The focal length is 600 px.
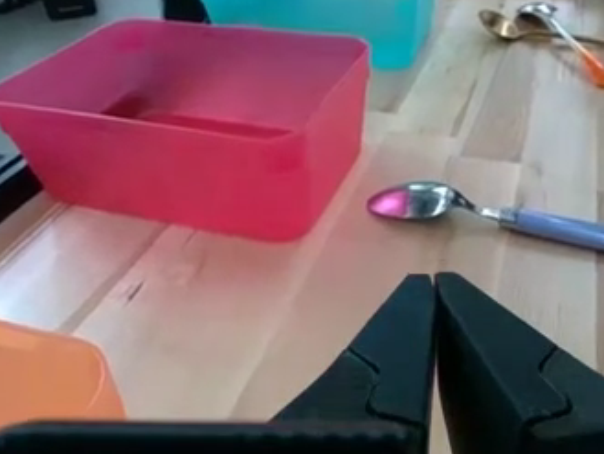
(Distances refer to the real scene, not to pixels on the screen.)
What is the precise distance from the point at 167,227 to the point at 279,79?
121mm

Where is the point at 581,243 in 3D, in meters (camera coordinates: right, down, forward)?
(0.139, 0.009, 0.282)

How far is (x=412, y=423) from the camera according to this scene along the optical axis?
0.117ft

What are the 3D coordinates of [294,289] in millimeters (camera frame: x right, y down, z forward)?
(-3, 29, 286)

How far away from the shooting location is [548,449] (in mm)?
54

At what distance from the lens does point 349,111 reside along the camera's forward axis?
0.328 m

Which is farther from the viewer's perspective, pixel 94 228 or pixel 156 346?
pixel 94 228

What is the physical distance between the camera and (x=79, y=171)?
13.23 inches

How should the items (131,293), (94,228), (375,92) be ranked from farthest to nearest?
1. (375,92)
2. (94,228)
3. (131,293)

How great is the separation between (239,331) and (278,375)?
0.031 m

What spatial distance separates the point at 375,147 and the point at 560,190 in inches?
4.63

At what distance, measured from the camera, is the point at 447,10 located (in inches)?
22.19

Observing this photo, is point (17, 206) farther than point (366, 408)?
Yes

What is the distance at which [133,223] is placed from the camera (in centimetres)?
34.1

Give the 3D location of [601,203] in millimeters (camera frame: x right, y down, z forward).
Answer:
(165, -13, 309)

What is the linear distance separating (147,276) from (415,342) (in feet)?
0.812

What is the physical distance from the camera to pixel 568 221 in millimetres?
287

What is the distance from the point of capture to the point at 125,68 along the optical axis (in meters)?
0.418

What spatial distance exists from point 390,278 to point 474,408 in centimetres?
20.9

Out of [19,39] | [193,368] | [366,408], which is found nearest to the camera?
[366,408]

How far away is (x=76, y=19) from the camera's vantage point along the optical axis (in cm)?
329.0

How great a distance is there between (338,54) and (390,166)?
75 millimetres

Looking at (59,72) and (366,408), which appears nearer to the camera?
(366,408)
